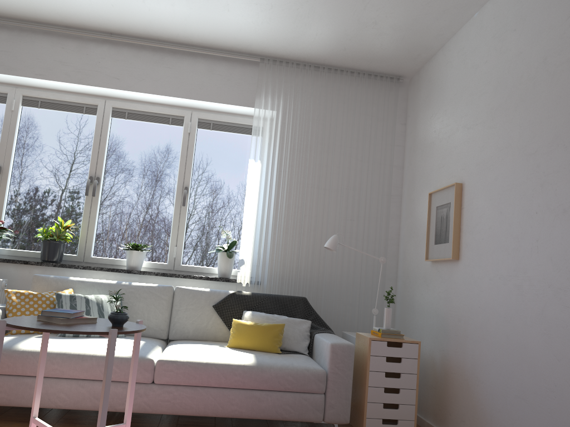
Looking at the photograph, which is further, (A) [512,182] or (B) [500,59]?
(B) [500,59]

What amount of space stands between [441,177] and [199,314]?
6.86 feet

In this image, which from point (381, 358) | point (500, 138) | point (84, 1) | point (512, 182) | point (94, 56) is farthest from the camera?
point (94, 56)

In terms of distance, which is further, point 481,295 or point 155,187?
point 155,187

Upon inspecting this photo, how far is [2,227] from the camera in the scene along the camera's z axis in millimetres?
4068

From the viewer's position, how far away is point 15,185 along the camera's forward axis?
4.25 meters

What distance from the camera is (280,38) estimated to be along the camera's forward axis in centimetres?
402

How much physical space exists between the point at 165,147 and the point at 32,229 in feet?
4.37

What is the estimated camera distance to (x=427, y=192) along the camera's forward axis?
3927mm

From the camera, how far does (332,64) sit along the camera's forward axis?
4.40 m

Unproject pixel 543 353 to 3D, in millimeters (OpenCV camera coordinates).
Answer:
(1245, 634, 2382)

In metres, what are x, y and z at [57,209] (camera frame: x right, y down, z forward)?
(-1.97, -0.11, 4.28)

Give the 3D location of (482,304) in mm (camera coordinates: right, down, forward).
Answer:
(1183, 497, 2959)

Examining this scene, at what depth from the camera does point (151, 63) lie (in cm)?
427

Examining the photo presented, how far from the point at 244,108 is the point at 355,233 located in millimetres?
1484

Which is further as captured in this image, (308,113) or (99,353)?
(308,113)

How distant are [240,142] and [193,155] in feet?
1.49

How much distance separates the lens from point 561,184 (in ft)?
7.80

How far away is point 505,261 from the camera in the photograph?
277 centimetres

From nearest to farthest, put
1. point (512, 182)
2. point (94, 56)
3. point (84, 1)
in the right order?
point (512, 182) < point (84, 1) < point (94, 56)

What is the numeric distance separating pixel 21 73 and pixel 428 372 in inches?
158

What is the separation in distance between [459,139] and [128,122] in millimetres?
2828

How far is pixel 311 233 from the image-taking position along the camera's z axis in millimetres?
4247
